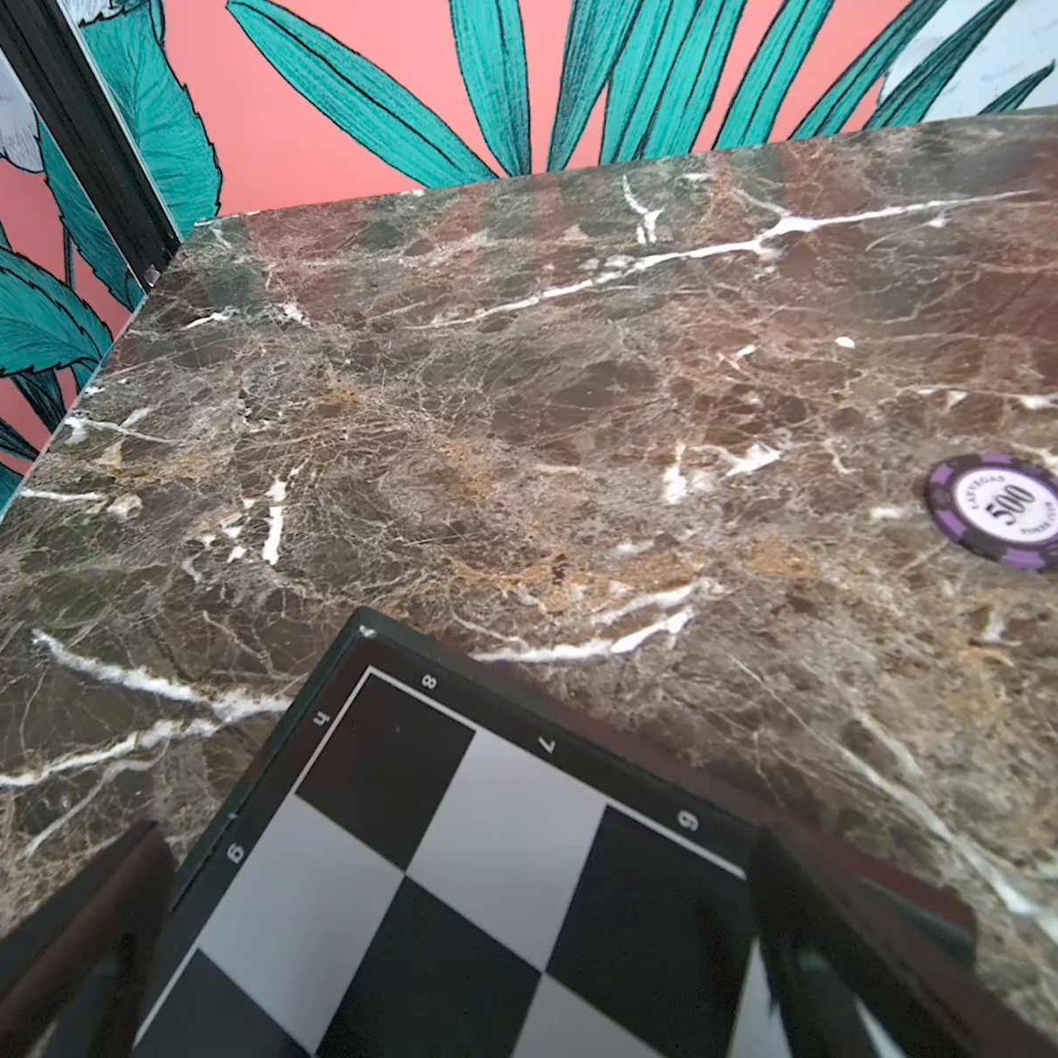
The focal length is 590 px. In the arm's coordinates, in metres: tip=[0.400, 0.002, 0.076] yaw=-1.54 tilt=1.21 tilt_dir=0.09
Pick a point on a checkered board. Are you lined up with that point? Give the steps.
Checkered board: at (448, 872)
Going straight down, the gripper lands at: (482, 896)
Error right in the image ≈ -0.007 m
Error up in the image ≈ 0.004 m
Image right, in the arm's axes = (cos(yaw), sin(yaw)) = (cos(-1.54), sin(-1.54)) = (0.031, -1.000)
Image up, in the arm's axes = (-sin(yaw), cos(yaw)) = (1.000, 0.031)
Move = error right × image right + error up × image up = -0.007 × (0.031, -1.000) + 0.004 × (1.000, 0.031) = (0.004, 0.007) m
New position = tip + move = (0.400, 0.002) + (0.004, 0.007) = (0.404, 0.009) m
Distance to move = √(0.004² + 0.007²) = 0.008 m
Lined up (within 0.02 m)? 0.008 < 0.02, so yes
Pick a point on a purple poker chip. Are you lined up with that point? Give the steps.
Purple poker chip: at (1013, 512)
Going straight down, the gripper lands at: (482, 896)
Error right in the image ≈ 0.161 m
Error up in the image ≈ 0.092 m
Image right, in the arm's axes = (cos(yaw), sin(yaw)) = (cos(-1.54), sin(-1.54)) = (0.031, -1.000)
Image up, in the arm's axes = (-sin(yaw), cos(yaw)) = (1.000, 0.031)
Move = error right × image right + error up × image up = 0.161 × (0.031, -1.000) + 0.092 × (1.000, 0.031) = (0.097, -0.158) m
New position = tip + move = (0.400, 0.002) + (0.097, -0.158) = (0.497, -0.156) m
Distance to move = √(0.097² + (-0.158)²) = 0.185 m
Lined up (within 0.02 m)? 0.185 ≥ 0.02, so no
